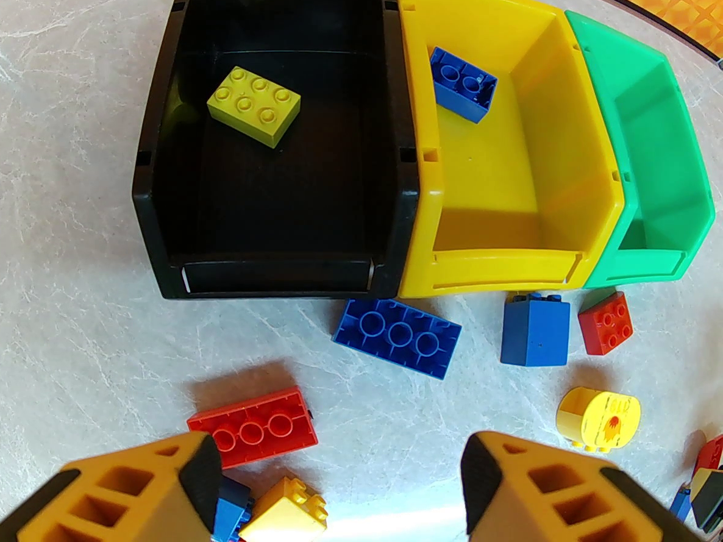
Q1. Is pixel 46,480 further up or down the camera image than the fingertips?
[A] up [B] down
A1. [B] down

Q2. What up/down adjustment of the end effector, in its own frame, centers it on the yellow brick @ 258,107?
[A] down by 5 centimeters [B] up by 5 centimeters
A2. [B] up by 5 centimeters

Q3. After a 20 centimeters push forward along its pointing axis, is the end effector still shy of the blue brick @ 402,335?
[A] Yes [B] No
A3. [B] No

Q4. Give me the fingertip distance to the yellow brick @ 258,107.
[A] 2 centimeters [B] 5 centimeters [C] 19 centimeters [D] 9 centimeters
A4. [C] 19 centimeters

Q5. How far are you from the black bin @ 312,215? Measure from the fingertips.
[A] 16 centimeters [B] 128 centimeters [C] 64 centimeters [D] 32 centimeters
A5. [A] 16 centimeters

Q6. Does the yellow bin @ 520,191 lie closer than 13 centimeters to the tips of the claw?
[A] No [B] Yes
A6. [A] No

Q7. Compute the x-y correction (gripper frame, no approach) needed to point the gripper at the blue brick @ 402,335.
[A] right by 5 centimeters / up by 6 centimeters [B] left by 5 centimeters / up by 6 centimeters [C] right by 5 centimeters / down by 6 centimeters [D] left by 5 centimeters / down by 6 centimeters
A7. [C] right by 5 centimeters / down by 6 centimeters

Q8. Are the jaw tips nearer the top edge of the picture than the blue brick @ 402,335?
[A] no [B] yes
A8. [A] no

